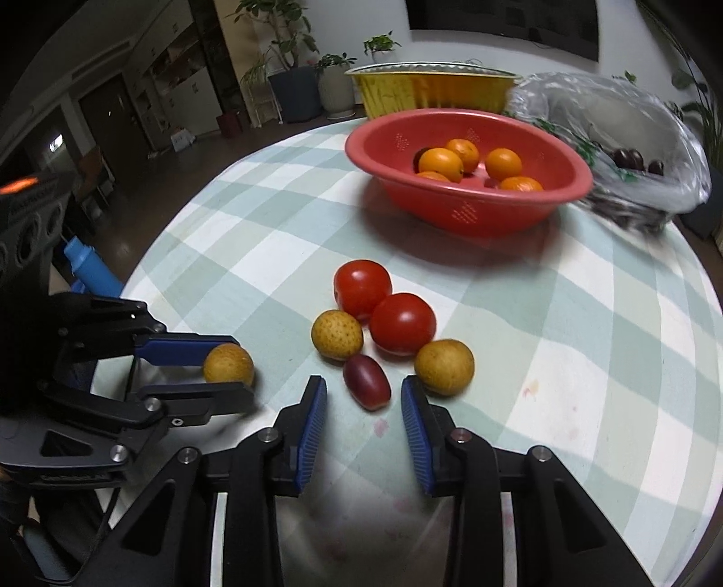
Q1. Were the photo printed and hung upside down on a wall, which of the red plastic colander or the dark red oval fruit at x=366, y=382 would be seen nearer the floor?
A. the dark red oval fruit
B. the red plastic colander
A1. B. the red plastic colander

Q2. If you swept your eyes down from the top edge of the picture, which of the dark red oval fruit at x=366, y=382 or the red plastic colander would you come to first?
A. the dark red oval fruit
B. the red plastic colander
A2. B. the red plastic colander

